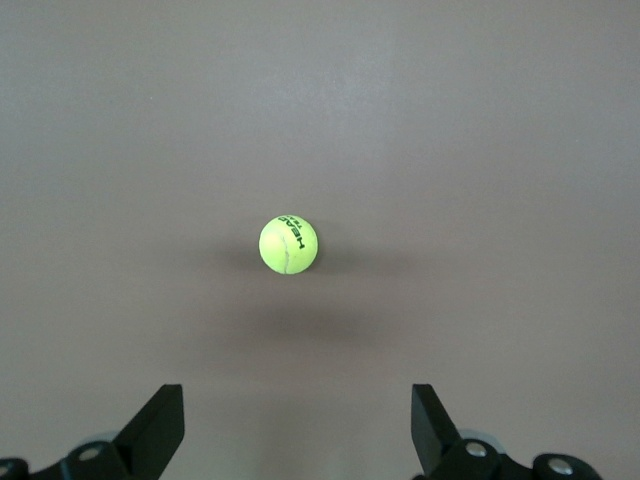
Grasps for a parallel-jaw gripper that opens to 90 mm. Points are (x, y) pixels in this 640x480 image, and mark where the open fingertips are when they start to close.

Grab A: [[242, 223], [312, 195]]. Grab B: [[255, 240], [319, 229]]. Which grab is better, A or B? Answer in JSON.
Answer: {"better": "B", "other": "slips"}

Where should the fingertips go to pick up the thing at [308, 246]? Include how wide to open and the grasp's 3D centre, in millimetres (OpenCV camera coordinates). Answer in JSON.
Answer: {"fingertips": [[254, 227], [323, 258]], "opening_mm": 86, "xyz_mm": [-39, -2, 446]}

